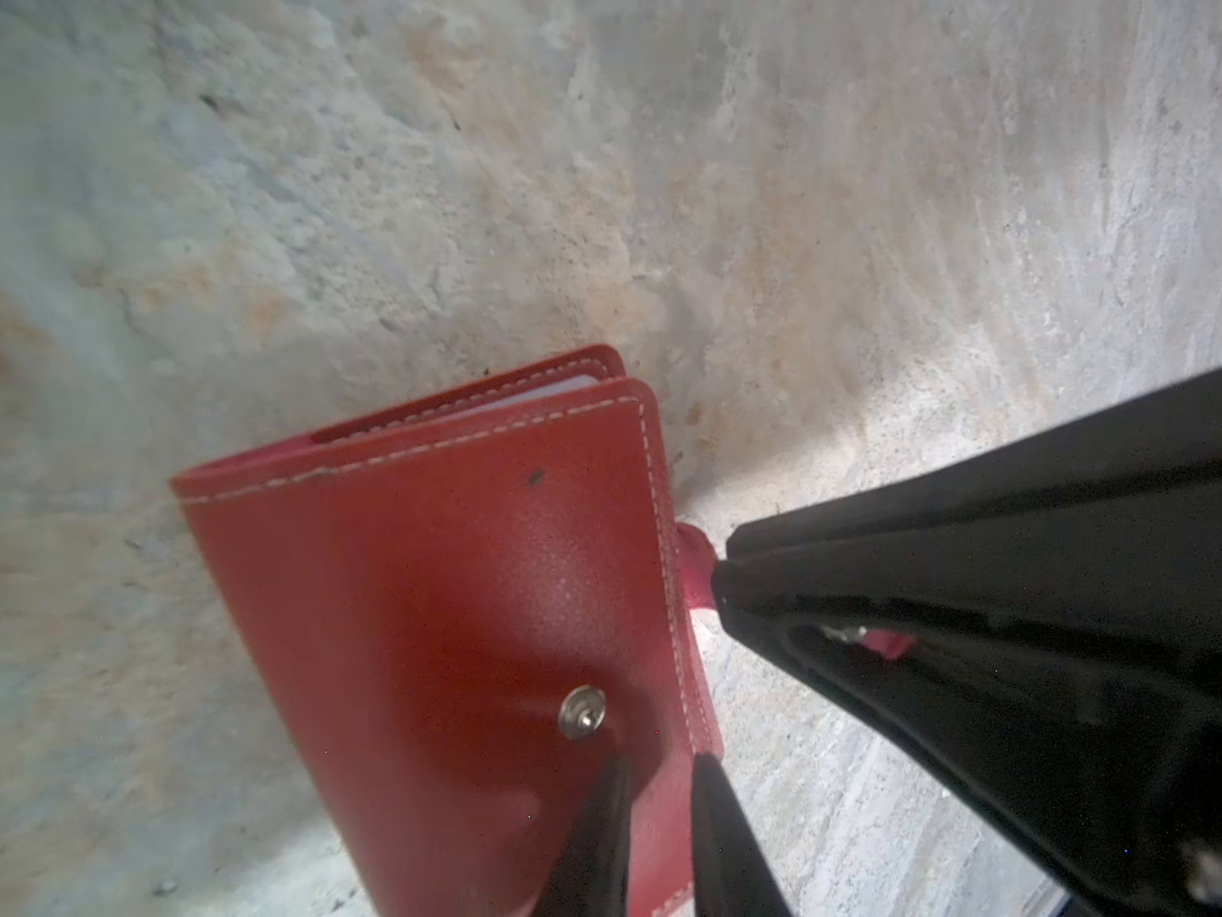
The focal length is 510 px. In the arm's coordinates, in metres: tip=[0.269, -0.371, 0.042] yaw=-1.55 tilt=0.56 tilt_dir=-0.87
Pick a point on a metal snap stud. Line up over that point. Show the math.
Metal snap stud: at (581, 711)
Going straight down, the gripper lands at: (648, 768)
Offset right in the image: about -0.012 m
Offset up in the image: about 0.013 m
Image right, in the arm's axes = (cos(yaw), sin(yaw)) = (cos(-1.55), sin(-1.55)) = (0.021, -1.000)
Image up, in the arm's axes = (-sin(yaw), cos(yaw)) = (1.000, 0.021)
Move = offset right * image right + offset up * image up = -0.012 * (0.021, -1.000) + 0.013 * (1.000, 0.021) = (0.013, 0.012) m
New position = tip + move = (0.269, -0.371) + (0.013, 0.012) = (0.282, -0.359) m
Length of the move = sqrt(0.013^2 + 0.012^2) = 0.018 m
Lined up before the move (within 0.02 m)? 0.018 < 0.02, so yes
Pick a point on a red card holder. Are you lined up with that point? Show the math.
Red card holder: at (444, 604)
Going straight down, the gripper lands at: (648, 768)
Offset right in the image: about -0.034 m
Offset up in the image: about 0.034 m
Image right, in the arm's axes = (cos(yaw), sin(yaw)) = (cos(-1.55), sin(-1.55)) = (0.021, -1.000)
Image up, in the arm's axes = (-sin(yaw), cos(yaw)) = (1.000, 0.021)
Move = offset right * image right + offset up * image up = -0.034 * (0.021, -1.000) + 0.034 * (1.000, 0.021) = (0.033, 0.035) m
New position = tip + move = (0.269, -0.371) + (0.033, 0.035) = (0.302, -0.336) m
Length of the move = sqrt(0.033^2 + 0.035^2) = 0.048 m
Lined up (within 0.02 m)? 0.048 >= 0.02, so no
